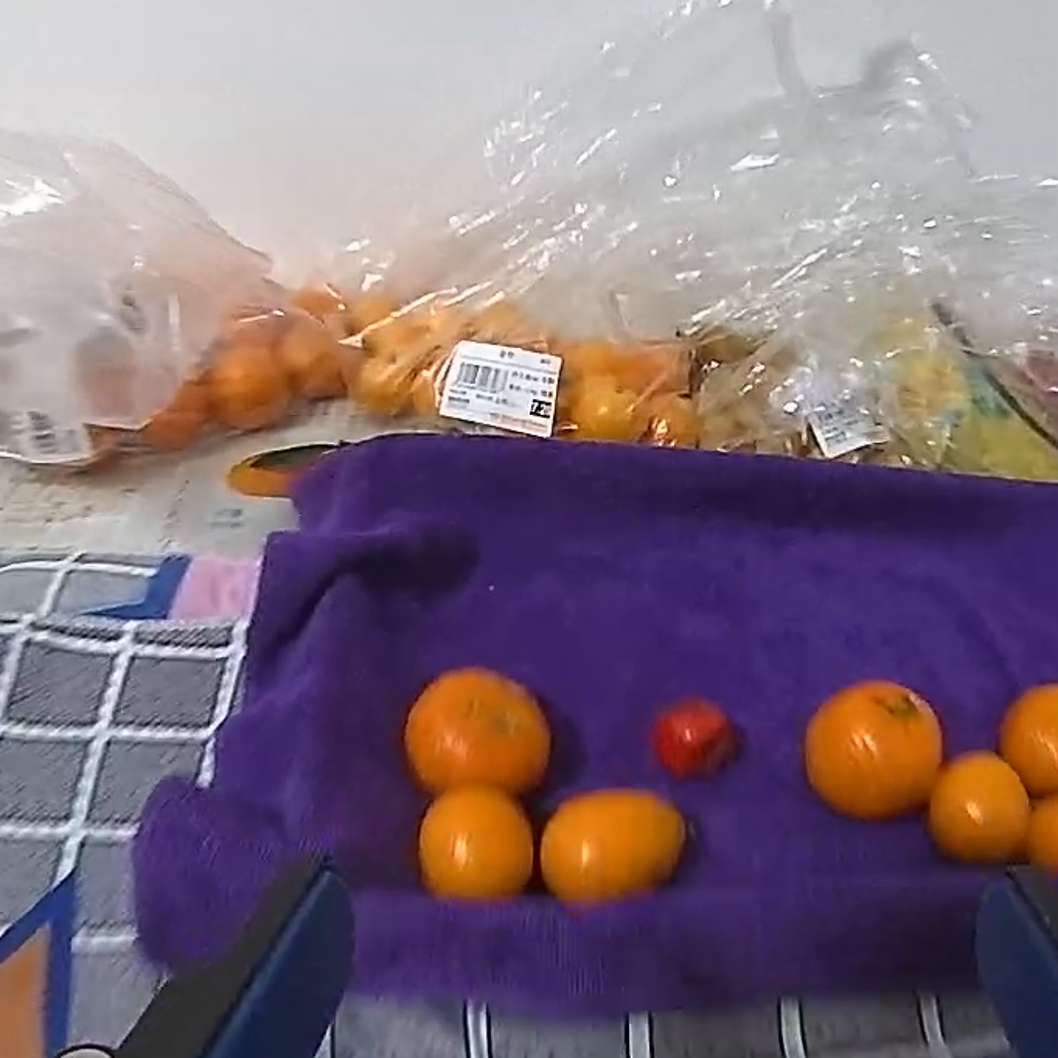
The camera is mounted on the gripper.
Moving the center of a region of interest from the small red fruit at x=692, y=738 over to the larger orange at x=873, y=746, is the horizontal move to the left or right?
Right

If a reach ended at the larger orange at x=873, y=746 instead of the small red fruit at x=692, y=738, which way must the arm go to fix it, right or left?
Left

